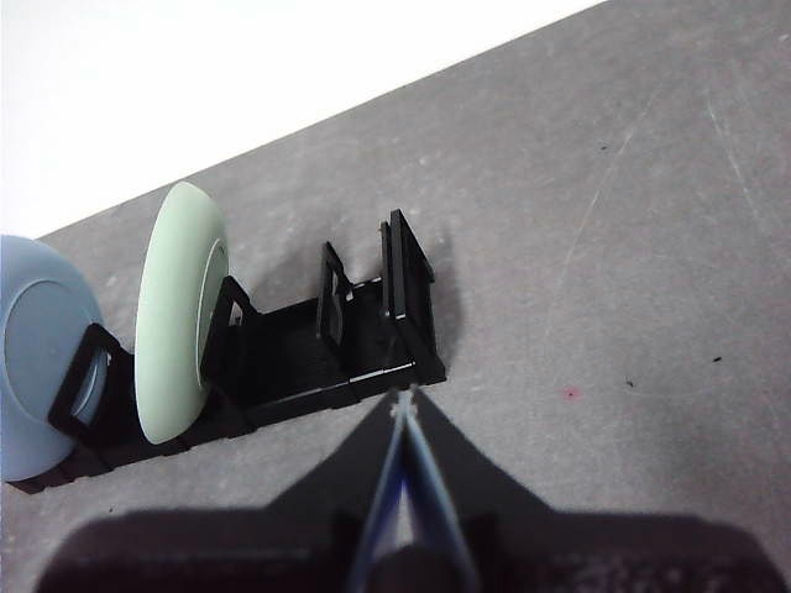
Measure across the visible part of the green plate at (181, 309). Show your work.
Physical span ≈ 18.2 cm
Edge pixels: (156, 443), (199, 188)
Span in pixels = √((199 − 156)² + (443 − 188)²) = 259 px
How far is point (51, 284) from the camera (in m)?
0.467
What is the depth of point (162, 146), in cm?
81.4
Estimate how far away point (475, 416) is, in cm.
38.6
